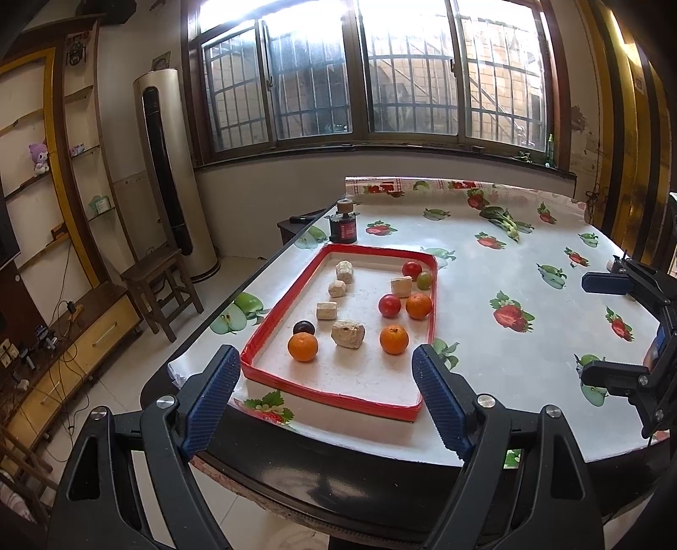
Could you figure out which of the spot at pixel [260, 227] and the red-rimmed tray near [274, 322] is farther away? the spot at pixel [260, 227]
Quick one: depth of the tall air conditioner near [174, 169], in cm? 154.3 cm
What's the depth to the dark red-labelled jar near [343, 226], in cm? 54.2 cm
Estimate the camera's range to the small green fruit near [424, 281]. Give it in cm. 39.0 cm
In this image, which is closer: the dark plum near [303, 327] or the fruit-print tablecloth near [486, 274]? the dark plum
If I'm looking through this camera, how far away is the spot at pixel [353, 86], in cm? 131.8 cm
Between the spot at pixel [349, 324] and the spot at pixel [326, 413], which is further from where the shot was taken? the spot at pixel [349, 324]
